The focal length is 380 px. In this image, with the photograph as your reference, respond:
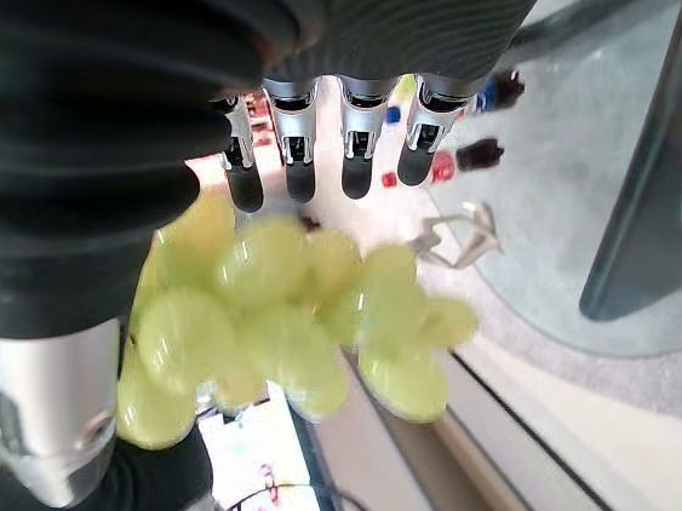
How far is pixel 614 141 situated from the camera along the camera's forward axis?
54.2cm

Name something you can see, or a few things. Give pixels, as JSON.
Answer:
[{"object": "grapes", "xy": [278, 327]}]

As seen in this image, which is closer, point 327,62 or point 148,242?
point 148,242

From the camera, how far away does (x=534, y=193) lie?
69.3 centimetres

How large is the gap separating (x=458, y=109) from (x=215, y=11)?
4.17 inches

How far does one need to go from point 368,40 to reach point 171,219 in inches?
2.19

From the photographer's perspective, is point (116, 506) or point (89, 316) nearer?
point (89, 316)

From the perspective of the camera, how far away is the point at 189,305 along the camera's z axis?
0.095 meters

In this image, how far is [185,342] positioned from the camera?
3.51 inches

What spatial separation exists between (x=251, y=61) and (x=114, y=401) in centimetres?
6.3

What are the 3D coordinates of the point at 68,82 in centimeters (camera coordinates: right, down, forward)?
(-3.0, -1.9, 4.4)

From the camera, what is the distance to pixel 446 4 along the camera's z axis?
0.078 metres

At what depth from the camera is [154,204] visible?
0.056m

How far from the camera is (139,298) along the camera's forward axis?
96 mm

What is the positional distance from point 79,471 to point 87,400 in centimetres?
1.5

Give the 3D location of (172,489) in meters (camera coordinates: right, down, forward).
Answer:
(-0.065, 0.091, 0.142)

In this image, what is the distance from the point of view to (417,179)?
7.43 inches

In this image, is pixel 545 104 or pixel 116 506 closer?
pixel 116 506
